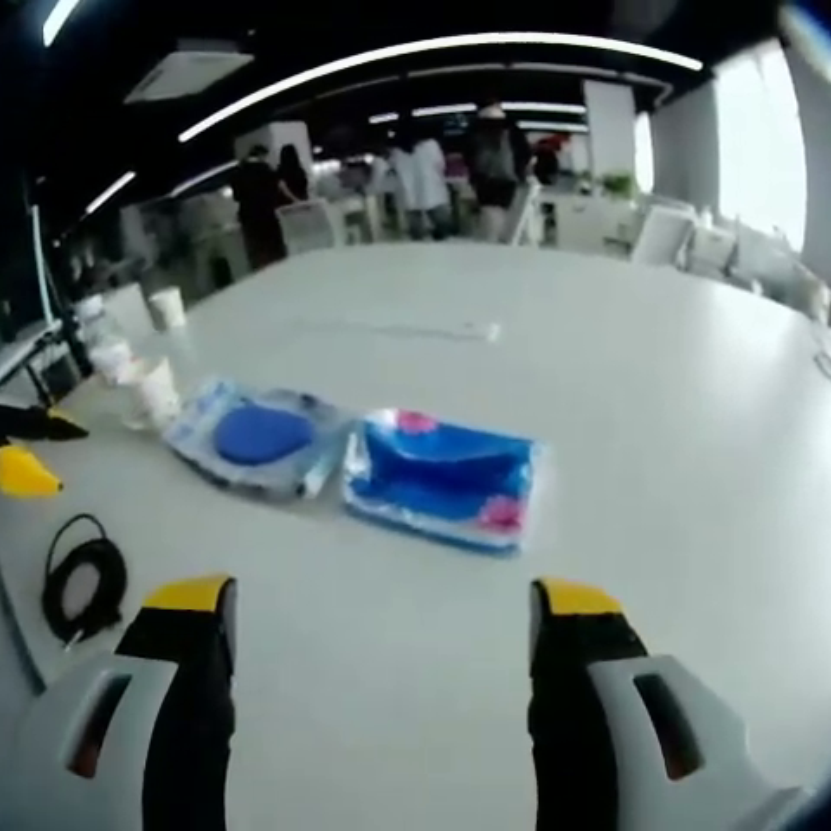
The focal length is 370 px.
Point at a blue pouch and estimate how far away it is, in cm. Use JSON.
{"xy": [450, 483], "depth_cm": 25.5}
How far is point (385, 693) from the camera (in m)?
0.156
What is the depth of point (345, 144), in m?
2.788
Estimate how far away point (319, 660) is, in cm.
17.5
